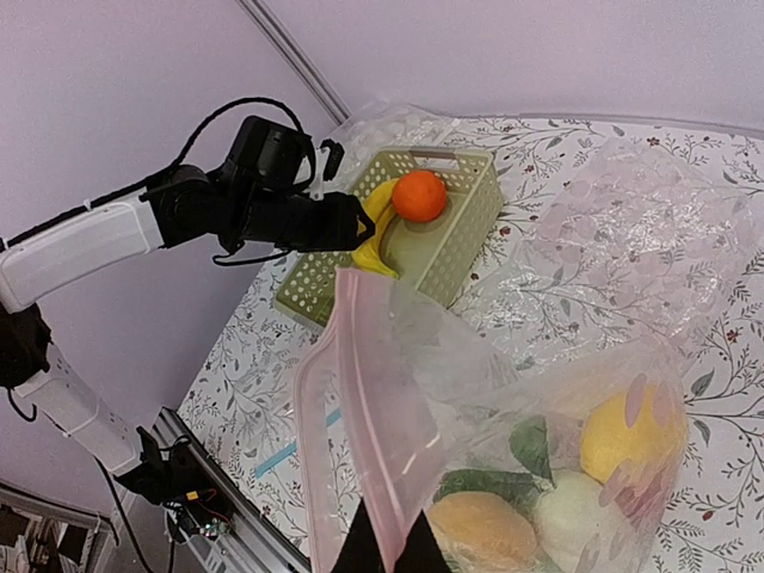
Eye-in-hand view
Between the banana at pixel x=367, y=256 and the basket at pixel x=436, y=271, the lens is nearest to the basket.
The food at pixel x=420, y=197 measures 75 millimeters across.
Going straight from the food at pixel x=420, y=197 to the basket at pixel x=436, y=271 covers 137 millimeters.
The estimated depth of the food at pixel x=420, y=197 from the camera is 538 millimeters.
